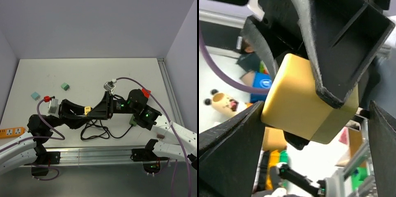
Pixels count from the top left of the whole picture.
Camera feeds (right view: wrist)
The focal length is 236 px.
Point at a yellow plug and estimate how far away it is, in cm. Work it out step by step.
Pixel: (305, 103)
Opposite edges: (272, 85), (350, 118)
Apparent size = sqrt((350 - 272)^2 + (118 - 85)^2) = 85 px
True size: about 4.4 cm
Distance from the camera = focal length * true size / apparent size = 236 * 4.4 / 85 = 12.2 cm
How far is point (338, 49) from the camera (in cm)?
13.3
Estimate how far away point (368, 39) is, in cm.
15.7
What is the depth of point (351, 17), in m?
0.160
